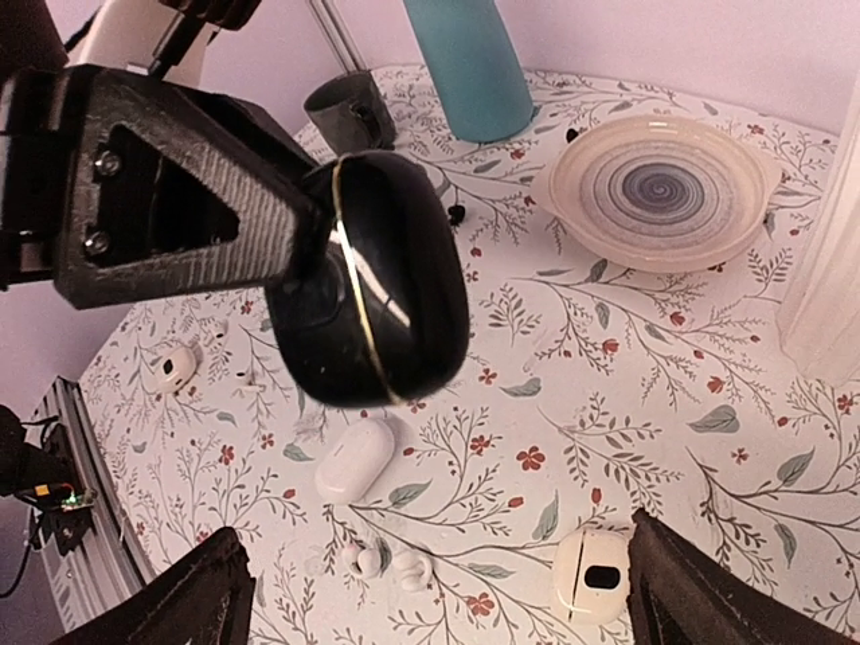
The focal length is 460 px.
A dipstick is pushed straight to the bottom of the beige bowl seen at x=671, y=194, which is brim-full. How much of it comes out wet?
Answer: 0.017 m
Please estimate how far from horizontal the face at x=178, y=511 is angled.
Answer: 0 degrees
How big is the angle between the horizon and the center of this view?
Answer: 51 degrees
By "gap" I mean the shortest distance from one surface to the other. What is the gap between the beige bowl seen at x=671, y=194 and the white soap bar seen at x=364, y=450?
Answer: 0.190 m
